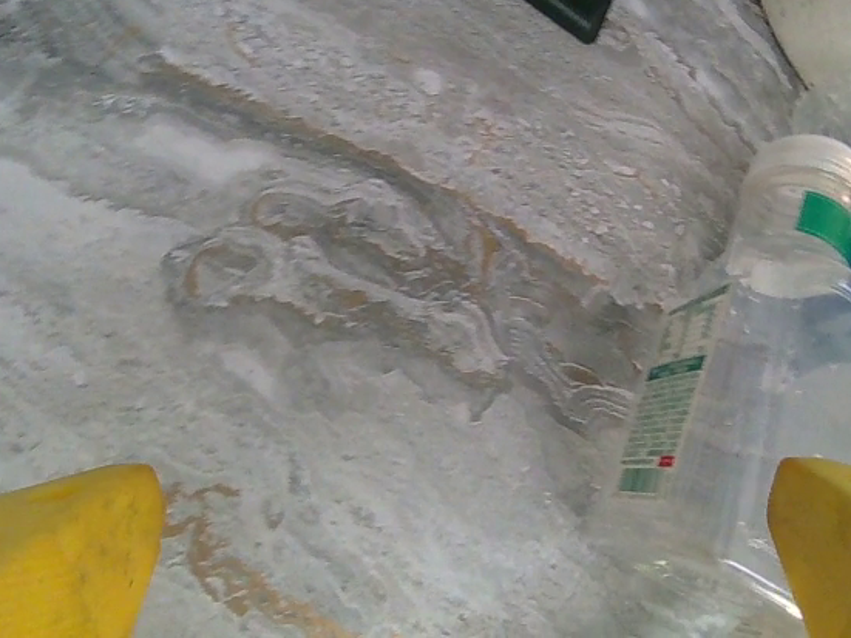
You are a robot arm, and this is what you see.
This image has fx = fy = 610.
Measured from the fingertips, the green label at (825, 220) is 17 centimeters away.
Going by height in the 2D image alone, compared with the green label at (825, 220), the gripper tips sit lower.
